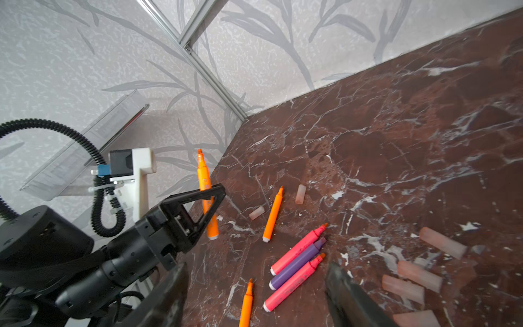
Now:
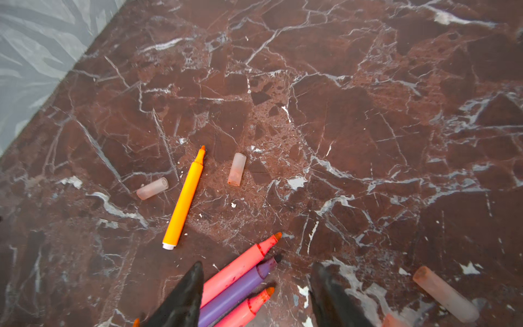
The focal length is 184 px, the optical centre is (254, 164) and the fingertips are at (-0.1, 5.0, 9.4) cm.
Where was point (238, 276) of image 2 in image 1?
[303, 248]
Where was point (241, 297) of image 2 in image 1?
[305, 260]
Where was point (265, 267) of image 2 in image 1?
[318, 242]
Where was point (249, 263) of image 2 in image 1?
[309, 241]
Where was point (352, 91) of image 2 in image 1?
[370, 135]
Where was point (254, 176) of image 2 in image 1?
[311, 197]
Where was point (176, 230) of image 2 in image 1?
[269, 230]
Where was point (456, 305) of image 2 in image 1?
[448, 246]
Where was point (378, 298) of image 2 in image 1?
[396, 254]
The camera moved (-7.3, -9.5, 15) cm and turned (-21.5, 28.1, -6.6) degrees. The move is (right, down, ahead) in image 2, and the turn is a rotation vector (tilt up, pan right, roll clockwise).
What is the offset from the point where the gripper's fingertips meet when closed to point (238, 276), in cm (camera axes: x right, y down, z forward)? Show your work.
Same point in image 1: (303, 248)
Lens distortion: small
Without the rotation = (303, 248) rotated by (21.5, -28.1, 6.6) degrees = (204, 172)
Disparity in y = 172 − 276 = -104 px
Pixels from centre = 172 − 164 = 8 px
Depth = (focal length × move down − pixels from centre × move ahead) ÷ disparity = (184 × (-9.5) − 8 × 15) ÷ (-104) = (-1748 − 120) ÷ (-104) = -1868 ÷ (-104) = 18.0 cm
Right of the camera ≈ -1.6 cm
Down from the camera ≈ 10.2 cm
Offset = (right, down, depth) − fingertips = (-1.6, 10.2, 18.0) − (-0.1, 5.0, 9.4) = (-1.5, 5.2, 8.6) cm
Between the fingers? no
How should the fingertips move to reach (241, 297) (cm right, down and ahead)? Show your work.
Same point in image 1: (305, 260)
Lens distortion: small
Without the rotation = (305, 260) rotated by (21.5, -28.1, 6.6) degrees = (205, 182)
Disparity in y = 182 − 297 = -115 px
Pixels from centre = 182 − 164 = 18 px
Depth = (focal length × move down − pixels from centre × move ahead) ÷ disparity = (184 × (-9.5) − 18 × 15) ÷ (-115) = (-1748 − 270) ÷ (-115) = -2018 ÷ (-115) = 17.5 cm
Right of the camera ≈ -1.2 cm
Down from the camera ≈ 11.8 cm
Offset = (right, down, depth) − fingertips = (-1.2, 11.8, 17.5) − (-0.1, 5.0, 9.4) = (-1.1, 6.8, 8.1) cm
Between the fingers? no
